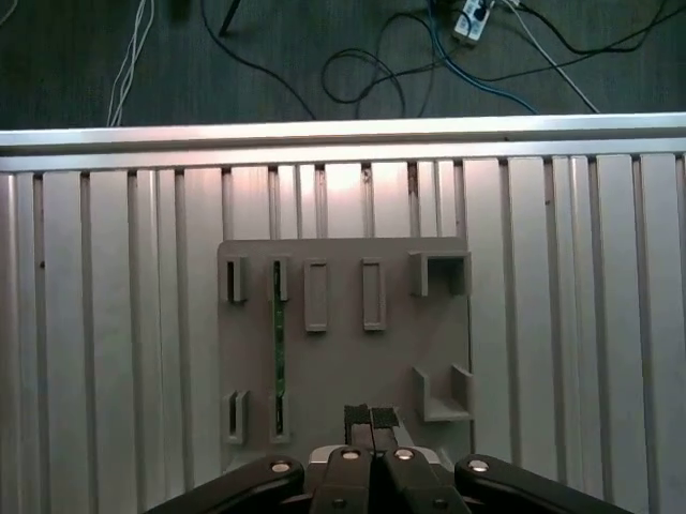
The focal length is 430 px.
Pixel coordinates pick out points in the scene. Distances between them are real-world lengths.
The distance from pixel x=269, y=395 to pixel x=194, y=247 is 0.138 m.
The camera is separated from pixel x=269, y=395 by 0.349 m.
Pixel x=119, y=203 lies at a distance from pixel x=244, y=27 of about 1.055 m.
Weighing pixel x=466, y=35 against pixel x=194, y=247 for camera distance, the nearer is pixel x=194, y=247.
